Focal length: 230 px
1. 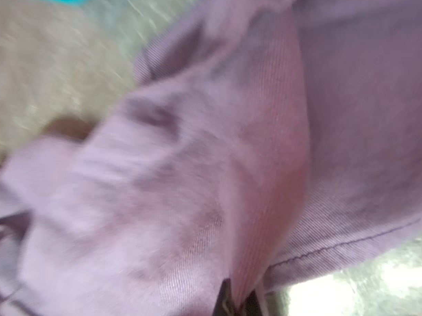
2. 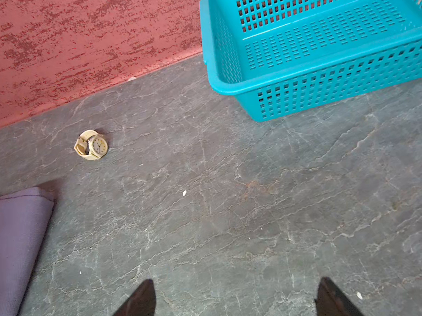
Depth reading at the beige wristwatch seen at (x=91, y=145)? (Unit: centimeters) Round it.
Roughly 40cm.
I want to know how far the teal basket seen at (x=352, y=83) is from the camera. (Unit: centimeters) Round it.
Roughly 28cm.
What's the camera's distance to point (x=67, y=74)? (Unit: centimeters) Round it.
Roughly 52cm.
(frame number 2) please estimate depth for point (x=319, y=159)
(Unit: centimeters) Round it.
Roughly 29cm.
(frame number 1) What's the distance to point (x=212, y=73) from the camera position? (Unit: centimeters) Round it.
Roughly 13cm.
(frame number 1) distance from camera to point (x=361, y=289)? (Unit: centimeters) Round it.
Roughly 12cm.
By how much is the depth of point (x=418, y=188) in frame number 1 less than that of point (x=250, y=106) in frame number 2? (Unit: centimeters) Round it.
20cm.
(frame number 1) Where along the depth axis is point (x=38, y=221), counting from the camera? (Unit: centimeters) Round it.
Roughly 17cm.
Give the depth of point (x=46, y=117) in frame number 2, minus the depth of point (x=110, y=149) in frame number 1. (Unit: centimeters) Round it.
39cm.
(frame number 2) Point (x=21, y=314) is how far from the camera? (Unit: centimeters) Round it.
Roughly 33cm.
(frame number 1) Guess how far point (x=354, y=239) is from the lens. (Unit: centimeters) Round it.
Roughly 11cm.
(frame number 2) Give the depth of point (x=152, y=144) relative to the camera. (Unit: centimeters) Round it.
Roughly 40cm.
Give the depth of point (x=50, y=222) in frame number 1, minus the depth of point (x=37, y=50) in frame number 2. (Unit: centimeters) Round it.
-31cm.
